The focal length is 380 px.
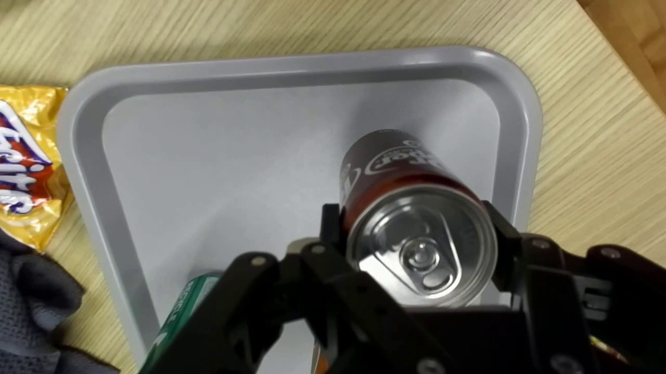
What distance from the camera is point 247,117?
0.254 meters

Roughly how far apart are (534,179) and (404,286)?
0.496ft

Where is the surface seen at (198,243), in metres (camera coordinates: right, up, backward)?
(-0.106, -0.044, -0.295)

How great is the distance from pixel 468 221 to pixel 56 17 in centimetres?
26.5

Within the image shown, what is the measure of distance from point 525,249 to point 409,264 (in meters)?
0.039

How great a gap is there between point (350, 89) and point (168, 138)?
129 mm

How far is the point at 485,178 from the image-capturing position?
26.6cm

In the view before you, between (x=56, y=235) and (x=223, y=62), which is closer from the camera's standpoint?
(x=223, y=62)

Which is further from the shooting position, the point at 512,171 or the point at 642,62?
the point at 642,62

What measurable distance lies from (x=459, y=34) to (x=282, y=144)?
0.432 feet

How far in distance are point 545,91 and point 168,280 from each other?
31.0 centimetres

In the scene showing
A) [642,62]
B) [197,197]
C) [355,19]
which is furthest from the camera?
[642,62]

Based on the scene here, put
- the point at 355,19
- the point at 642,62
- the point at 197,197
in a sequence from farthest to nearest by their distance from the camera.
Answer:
the point at 642,62 → the point at 197,197 → the point at 355,19

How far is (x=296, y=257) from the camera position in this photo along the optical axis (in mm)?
127

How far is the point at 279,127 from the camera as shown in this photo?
10.09 inches

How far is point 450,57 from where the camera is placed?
0.223 metres

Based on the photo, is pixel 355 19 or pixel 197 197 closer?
pixel 355 19

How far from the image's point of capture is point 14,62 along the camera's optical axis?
24.5 centimetres

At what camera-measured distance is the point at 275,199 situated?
0.278 m

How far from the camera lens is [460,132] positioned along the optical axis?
25.3 centimetres

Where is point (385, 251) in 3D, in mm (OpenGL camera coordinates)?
(18, -23, -139)

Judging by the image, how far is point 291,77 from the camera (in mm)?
238

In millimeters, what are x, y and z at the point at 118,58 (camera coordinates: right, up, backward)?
(-138, 82, -243)
